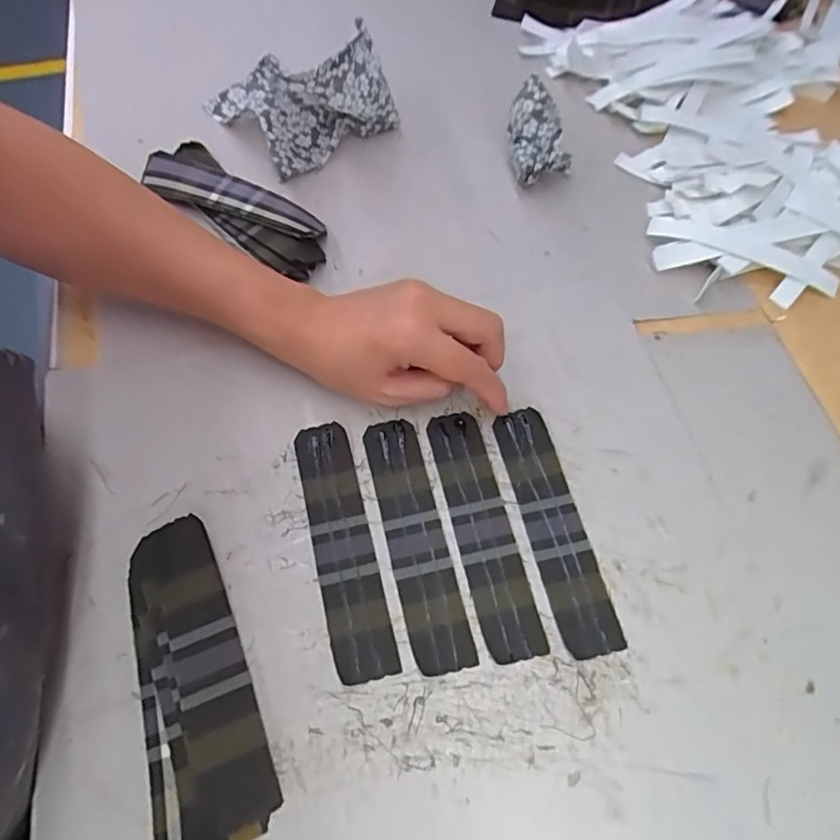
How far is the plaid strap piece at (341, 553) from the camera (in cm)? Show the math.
Edges: (312, 428), (371, 680)
True size ~ 14.0 cm
Apparent size = sqrt((371 - 312)**2 + (680 - 428)**2) = 259 px
Focal length ~ 560 px
Depth = focal length * true size / apparent size = 560 * 14.0 / 259 = 30.3 cm
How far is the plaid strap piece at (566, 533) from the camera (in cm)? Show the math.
Edges: (510, 413), (599, 656)
True size ~ 14.4 cm
Apparent size = sqrt((599 - 510)**2 + (656 - 413)**2) = 259 px
Depth = focal length * true size / apparent size = 560 * 14.4 / 259 = 31.1 cm
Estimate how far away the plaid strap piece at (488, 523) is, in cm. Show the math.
Edges: (445, 416), (521, 659)
True size ~ 14.2 cm
Apparent size = sqrt((521 - 445)**2 + (659 - 416)**2) = 255 px
Depth = focal length * true size / apparent size = 560 * 14.2 / 255 = 31.2 cm
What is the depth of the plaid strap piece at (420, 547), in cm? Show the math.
Edges: (381, 422), (451, 672)
True size ~ 14.2 cm
Apparent size = sqrt((451 - 381)**2 + (672 - 422)**2) = 260 px
Depth = focal length * true size / apparent size = 560 * 14.2 / 260 = 30.6 cm
